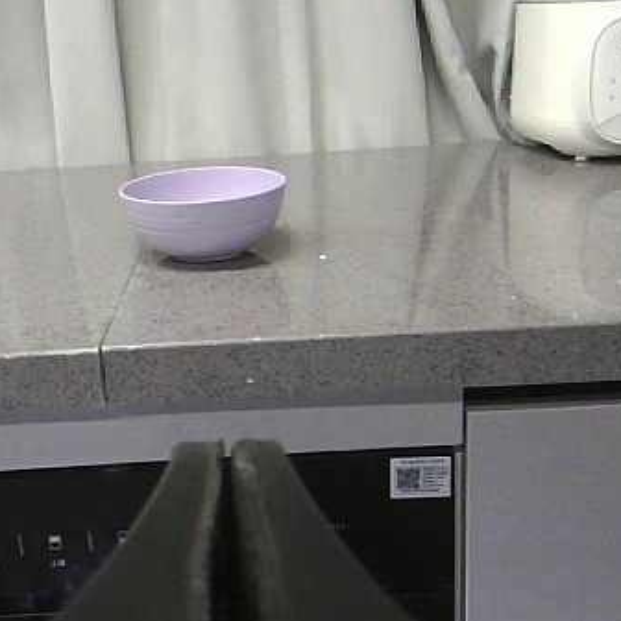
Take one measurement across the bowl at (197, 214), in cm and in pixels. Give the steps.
True size: about 11.6 cm
Endpoints: (128, 214), (278, 214)
Size in the image = 278 - 128 = 150 px
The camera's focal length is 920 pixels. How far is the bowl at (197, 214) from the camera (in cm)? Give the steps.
Depth = focal length * true size / size in the image = 920 * 11.6 / 150 = 71.1 cm
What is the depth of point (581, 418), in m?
0.590
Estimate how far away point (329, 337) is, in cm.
56.5
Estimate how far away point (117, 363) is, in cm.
57.0
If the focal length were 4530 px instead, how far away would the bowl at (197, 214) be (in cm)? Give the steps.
Depth = focal length * true size / size in the image = 4530 * 11.6 / 150 = 350.3 cm
